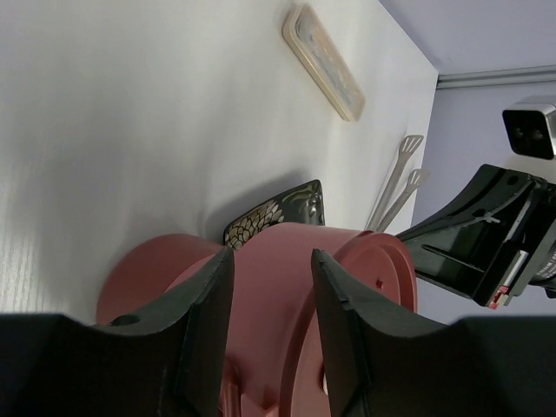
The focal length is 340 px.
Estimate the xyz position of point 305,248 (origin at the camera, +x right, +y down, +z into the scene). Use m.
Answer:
(0.014, 0.020, 0.184)

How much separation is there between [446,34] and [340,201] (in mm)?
415

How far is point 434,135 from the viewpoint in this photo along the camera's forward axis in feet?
2.996

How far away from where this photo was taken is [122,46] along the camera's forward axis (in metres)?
0.287

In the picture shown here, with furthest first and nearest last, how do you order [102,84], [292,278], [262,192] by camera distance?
[262,192]
[102,84]
[292,278]

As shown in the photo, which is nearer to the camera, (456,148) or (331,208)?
(331,208)

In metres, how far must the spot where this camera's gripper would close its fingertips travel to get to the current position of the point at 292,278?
0.026

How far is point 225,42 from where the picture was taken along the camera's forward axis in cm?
36.3

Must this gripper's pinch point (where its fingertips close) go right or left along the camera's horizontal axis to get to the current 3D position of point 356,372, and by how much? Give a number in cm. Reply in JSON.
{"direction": "right", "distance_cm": 1.8}

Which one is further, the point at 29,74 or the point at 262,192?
the point at 262,192

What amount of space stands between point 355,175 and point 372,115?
11.8 cm

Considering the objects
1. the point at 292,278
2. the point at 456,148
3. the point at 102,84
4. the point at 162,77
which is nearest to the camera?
the point at 292,278

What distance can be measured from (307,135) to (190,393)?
450mm

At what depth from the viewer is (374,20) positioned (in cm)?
57.8

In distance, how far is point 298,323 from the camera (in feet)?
0.500

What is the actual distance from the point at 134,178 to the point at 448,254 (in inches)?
10.88

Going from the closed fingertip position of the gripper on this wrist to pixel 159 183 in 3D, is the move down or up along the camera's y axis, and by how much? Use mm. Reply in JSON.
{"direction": "up", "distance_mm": 47}

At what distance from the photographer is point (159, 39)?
309 millimetres

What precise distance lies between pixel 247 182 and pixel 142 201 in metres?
0.136

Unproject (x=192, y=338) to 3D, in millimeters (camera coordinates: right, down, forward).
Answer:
(-19, 28, 74)

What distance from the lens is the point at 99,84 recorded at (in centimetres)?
27.8

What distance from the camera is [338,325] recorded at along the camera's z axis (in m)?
0.089

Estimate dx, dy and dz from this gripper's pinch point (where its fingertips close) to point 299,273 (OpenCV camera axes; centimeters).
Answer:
(1.2, 1.2, 2.1)

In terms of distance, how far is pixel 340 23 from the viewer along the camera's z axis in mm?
509

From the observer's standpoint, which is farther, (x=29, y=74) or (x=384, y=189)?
(x=384, y=189)

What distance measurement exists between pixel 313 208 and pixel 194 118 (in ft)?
0.714

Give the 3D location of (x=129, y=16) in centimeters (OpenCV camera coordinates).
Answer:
(-12.9, -16.7, 28.7)
